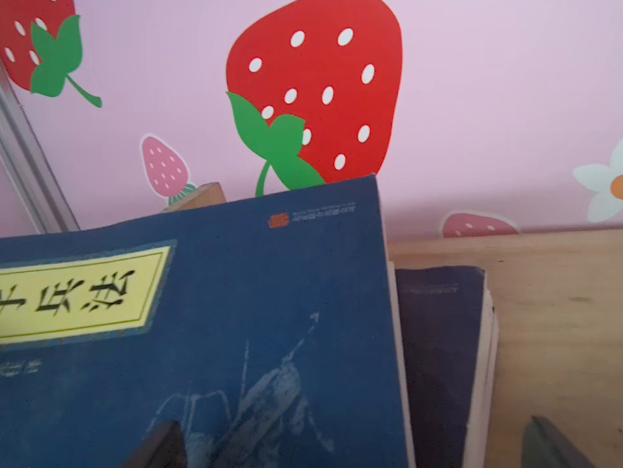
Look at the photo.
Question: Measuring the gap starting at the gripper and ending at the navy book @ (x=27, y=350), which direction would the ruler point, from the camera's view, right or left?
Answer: left

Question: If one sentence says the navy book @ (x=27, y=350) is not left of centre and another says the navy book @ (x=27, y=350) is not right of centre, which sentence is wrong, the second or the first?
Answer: the first

